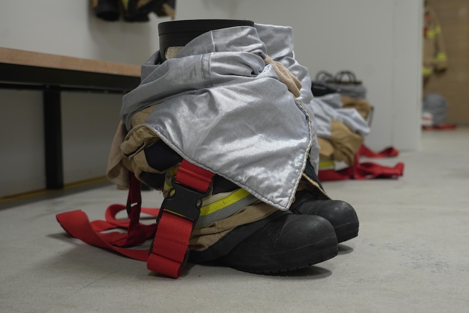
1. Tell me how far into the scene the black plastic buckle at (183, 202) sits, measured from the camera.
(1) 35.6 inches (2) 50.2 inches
(2) 50.2 inches
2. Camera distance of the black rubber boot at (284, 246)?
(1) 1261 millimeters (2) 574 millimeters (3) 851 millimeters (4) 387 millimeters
(1) 1261 millimeters
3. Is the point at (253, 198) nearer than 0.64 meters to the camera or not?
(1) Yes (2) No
(2) No
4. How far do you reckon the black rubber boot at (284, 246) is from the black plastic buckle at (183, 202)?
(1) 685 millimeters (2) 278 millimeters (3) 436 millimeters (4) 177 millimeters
(4) 177 millimeters
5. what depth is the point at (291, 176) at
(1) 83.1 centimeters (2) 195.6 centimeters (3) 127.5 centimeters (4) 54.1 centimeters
(3) 127.5 centimeters
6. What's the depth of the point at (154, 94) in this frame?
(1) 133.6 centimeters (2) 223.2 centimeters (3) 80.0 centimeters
(1) 133.6 centimeters
